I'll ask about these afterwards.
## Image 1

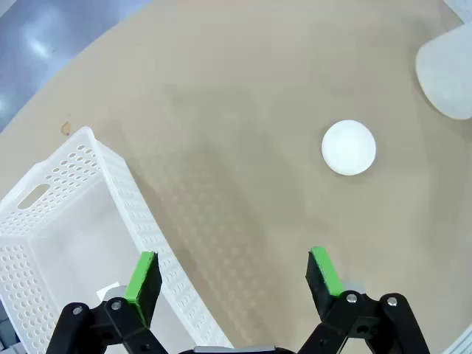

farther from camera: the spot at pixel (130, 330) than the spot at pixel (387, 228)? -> Nope.
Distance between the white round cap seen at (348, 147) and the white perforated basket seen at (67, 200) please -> 0.305 metres.
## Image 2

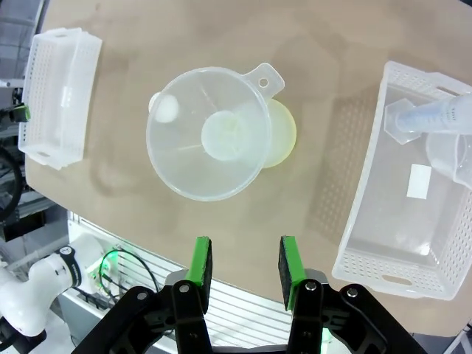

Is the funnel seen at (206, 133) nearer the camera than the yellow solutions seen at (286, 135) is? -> Yep.
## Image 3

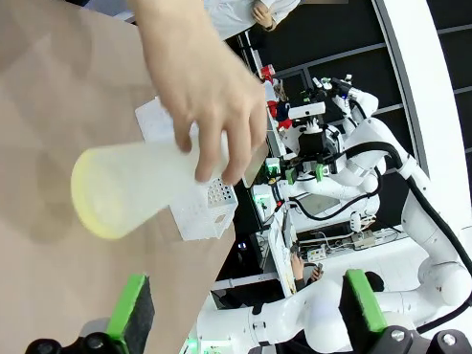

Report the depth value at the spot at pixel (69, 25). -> 0.456 metres.
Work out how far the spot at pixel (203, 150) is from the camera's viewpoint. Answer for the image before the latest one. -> 0.250 metres.
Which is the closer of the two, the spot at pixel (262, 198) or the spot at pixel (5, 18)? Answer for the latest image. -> The spot at pixel (5, 18).
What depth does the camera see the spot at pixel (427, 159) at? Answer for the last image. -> 4.079 metres.
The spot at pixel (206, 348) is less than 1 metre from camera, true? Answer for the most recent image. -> Yep.
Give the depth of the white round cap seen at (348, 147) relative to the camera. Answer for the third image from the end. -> 0.242 metres.
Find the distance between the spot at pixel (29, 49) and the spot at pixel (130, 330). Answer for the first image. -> 1.872 metres.
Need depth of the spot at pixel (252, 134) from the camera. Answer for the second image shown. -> 0.233 metres.
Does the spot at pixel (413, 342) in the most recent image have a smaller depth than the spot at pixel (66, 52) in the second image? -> Yep.
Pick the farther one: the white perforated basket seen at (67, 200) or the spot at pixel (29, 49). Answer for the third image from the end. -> The spot at pixel (29, 49).
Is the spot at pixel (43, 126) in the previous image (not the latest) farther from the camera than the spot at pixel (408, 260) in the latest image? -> Nope.
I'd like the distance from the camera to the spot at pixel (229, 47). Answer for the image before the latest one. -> 0.386 metres.
